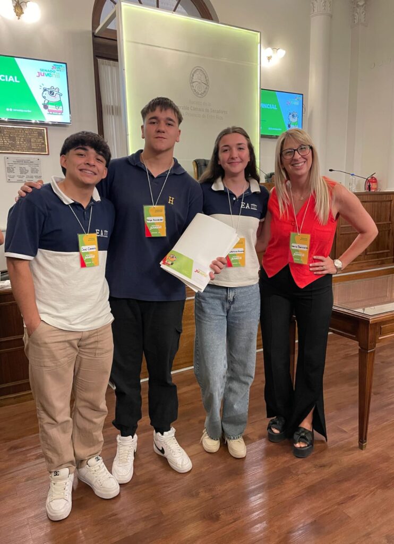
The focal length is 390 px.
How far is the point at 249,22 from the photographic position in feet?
18.1

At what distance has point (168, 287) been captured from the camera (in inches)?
65.4

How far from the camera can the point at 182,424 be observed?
2232 mm

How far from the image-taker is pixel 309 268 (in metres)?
1.78

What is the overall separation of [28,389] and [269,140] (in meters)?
4.87

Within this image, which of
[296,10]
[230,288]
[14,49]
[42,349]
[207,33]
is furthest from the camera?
[296,10]

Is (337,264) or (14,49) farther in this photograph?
(14,49)

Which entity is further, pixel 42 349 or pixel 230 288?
pixel 230 288

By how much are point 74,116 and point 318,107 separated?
3.74 metres

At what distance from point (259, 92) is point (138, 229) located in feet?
14.8

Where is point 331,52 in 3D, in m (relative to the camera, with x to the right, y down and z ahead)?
(2.11, -3.44, 6.18)

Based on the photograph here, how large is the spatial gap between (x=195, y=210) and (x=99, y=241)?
1.46 ft

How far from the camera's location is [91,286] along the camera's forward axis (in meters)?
1.50

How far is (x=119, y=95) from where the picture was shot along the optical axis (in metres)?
4.73

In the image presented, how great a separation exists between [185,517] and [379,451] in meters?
1.03

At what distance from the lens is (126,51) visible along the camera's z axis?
4379mm

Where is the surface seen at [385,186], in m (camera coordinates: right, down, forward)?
(3.03, -1.38, 6.35)

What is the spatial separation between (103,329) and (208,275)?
0.47 metres

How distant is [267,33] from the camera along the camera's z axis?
5691mm

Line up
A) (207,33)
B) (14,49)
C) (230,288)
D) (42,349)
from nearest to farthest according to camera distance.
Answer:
(42,349) → (230,288) → (14,49) → (207,33)

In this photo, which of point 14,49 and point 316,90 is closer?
point 14,49

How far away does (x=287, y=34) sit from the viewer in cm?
583

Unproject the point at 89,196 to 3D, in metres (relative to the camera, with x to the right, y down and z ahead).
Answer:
(-0.41, -0.29, 1.52)
